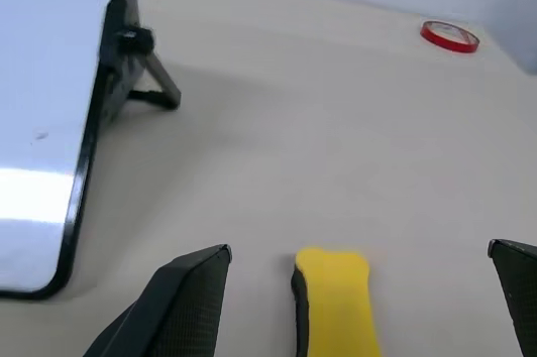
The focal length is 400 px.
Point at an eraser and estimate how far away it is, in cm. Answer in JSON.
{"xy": [338, 321], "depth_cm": 18.2}
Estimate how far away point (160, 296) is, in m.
0.07
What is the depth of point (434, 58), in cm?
49.5
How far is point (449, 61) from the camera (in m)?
0.50
